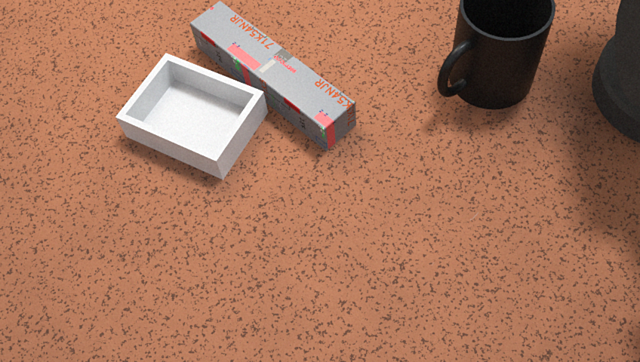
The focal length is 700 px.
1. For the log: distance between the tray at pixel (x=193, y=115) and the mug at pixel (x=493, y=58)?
About 300 mm
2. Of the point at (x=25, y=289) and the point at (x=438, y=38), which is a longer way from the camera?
The point at (x=438, y=38)
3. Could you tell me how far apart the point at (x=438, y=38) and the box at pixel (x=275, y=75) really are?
About 188 mm
